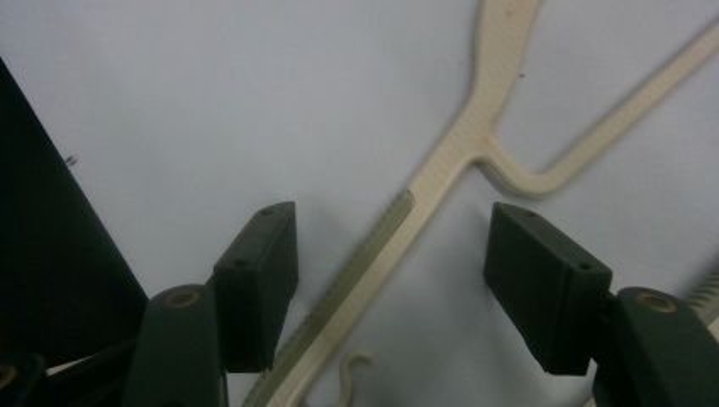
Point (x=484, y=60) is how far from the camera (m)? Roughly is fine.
Approx. 0.11 m.
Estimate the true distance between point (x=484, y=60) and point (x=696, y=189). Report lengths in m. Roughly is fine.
Approx. 0.07 m.
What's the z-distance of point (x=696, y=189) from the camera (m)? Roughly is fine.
Approx. 0.11 m.
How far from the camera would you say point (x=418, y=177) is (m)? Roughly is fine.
Approx. 0.11 m.
